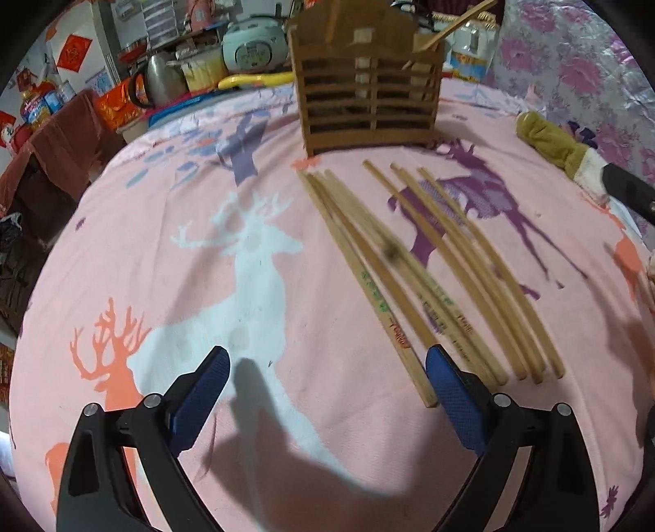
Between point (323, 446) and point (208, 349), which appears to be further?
point (208, 349)

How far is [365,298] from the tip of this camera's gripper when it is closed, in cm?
3.3

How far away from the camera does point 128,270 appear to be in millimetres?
160

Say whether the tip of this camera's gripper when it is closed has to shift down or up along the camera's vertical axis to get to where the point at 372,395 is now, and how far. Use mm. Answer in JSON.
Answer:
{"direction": "down", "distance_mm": 21}

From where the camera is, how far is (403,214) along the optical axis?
0.176 m

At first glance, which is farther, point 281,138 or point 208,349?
point 281,138

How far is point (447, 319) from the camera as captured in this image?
12.8 centimetres

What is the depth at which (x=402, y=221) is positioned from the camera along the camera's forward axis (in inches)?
6.77

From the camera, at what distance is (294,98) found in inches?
14.11

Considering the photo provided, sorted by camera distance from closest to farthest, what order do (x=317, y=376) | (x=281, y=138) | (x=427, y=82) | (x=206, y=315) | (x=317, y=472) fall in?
(x=317, y=472)
(x=317, y=376)
(x=206, y=315)
(x=427, y=82)
(x=281, y=138)

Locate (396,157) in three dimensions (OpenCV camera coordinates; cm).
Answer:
(6.7, -12.1, 22.4)

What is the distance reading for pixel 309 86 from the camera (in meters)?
0.176

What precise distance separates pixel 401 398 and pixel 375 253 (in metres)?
0.088

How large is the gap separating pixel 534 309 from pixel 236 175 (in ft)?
0.893

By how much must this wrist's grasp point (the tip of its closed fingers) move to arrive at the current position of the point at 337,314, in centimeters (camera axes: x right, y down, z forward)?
(0.5, -1.6, 0.4)

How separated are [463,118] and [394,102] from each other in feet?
0.672

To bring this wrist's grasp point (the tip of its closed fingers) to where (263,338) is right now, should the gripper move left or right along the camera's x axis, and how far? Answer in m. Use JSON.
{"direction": "left", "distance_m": 0.034}

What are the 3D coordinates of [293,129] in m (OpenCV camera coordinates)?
(-0.044, -0.187, 0.273)

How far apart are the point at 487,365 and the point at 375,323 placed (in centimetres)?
6.9

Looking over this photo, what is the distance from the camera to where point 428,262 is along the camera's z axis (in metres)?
0.151

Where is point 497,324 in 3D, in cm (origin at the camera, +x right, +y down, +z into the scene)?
(10.0, 2.7, 12.4)

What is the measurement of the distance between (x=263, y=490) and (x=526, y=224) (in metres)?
0.266

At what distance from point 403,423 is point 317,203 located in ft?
0.517

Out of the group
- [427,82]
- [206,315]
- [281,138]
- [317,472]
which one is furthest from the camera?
[281,138]

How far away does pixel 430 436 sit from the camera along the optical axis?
3.76 inches

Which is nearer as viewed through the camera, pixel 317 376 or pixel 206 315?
pixel 317 376

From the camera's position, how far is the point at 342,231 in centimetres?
16.8
